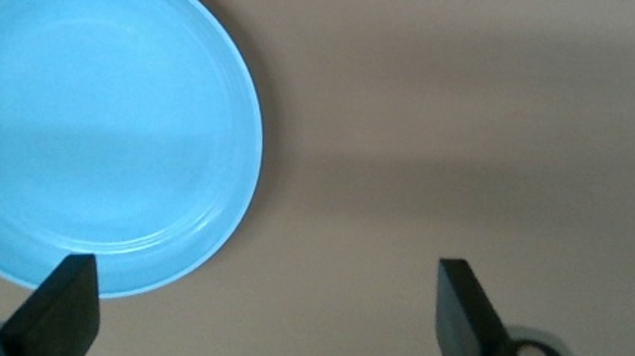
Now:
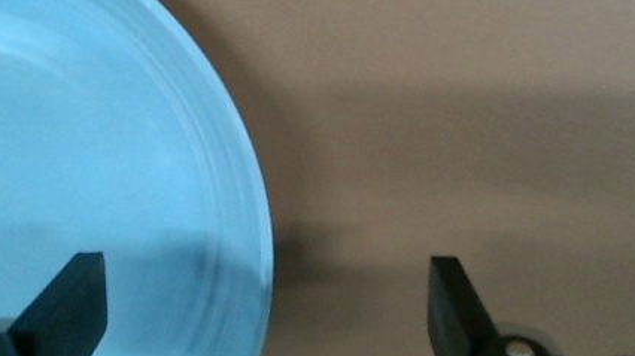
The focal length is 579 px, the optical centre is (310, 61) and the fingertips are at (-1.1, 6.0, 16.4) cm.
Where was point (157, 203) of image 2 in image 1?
[200, 115]
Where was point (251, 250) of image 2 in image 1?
[251, 140]
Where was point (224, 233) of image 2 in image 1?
[237, 132]
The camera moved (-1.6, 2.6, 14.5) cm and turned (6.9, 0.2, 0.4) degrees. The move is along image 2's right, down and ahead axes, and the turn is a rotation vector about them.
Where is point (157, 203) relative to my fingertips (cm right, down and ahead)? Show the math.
Same point in image 1: (200, 115)
Lens distortion: small
With the camera's turn undone = (200, 115) rotated by (-6.9, -0.2, -0.4) degrees = (196, 187)
Disparity in x = 196 − 157 = 39 px
Pixels from centre = 196 − 310 = -114 px
Depth = (focal length × move right − pixels from centre × move ahead) / disparity = (579 × (-1.6) − (-114) × 14.5) / 39 = (-926.4 − (-1653)) / 39 = 726.6 / 39 = 18.6 cm
Right of the camera = (x − centre x) × depth / focal length = (157 − 310) × 18.6 / 579 = -4.9 cm
Down from the camera = (y − centre y) × depth / focal length = (203 − 61) × 18.6 / 579 = 4.6 cm
From the fingertips = (right, down, depth) − fingertips = (-4.9, 4.6, 18.6) − (-1.1, 6.0, 16.4) = (-3.8, -1.4, 2.2) cm
If I closed now, would that point be between the fingertips? no
